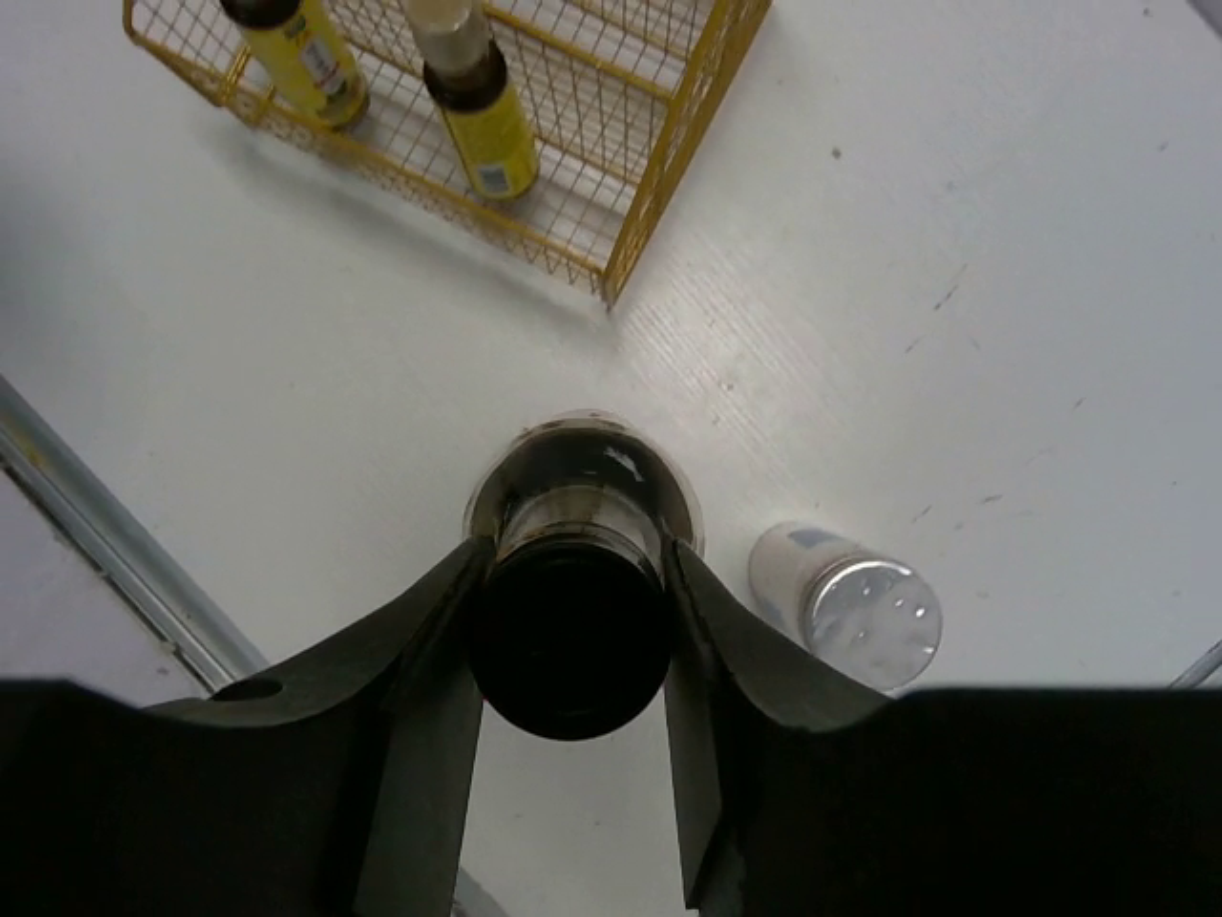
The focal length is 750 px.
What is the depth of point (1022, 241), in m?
0.46
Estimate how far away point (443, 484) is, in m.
0.47
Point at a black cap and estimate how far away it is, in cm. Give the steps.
Position in the image: (569, 625)
Edges: (536, 735), (606, 549)
Size in pixels = √((606 - 536)² + (735 - 549)²) = 199 px
Real size ≈ 3.2 cm
Depth = focal length × real size / size in pixels = 750 × 3.2 / 199 = 12.1 cm
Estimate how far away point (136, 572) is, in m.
0.48
